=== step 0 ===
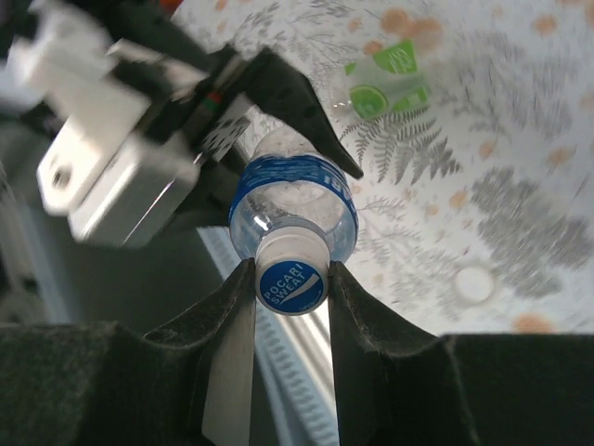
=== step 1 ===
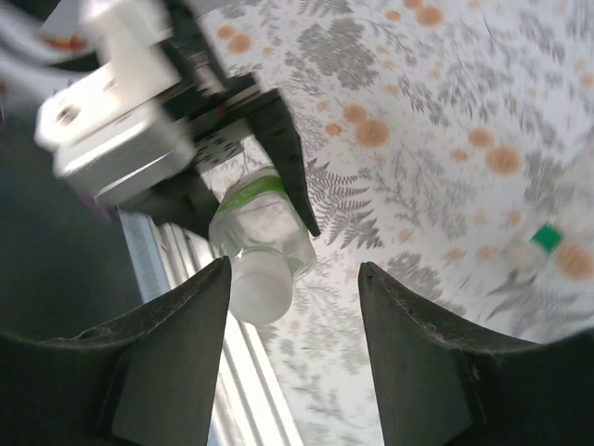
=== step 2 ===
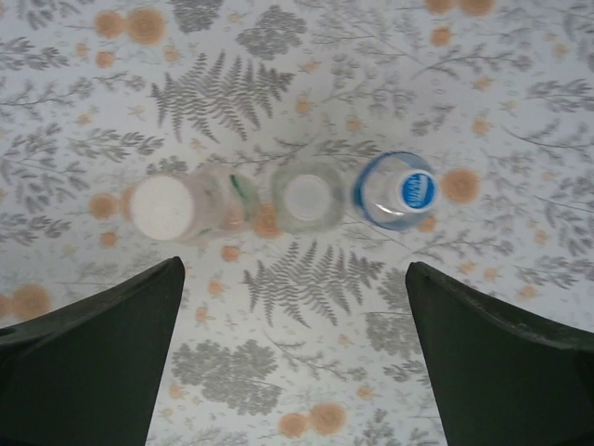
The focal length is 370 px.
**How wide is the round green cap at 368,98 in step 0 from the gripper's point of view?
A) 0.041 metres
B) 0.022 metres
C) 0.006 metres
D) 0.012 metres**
A) 0.041 metres

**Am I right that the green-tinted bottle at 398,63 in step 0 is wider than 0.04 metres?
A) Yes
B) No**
A) Yes

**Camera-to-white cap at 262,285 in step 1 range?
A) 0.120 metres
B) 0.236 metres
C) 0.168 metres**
C) 0.168 metres

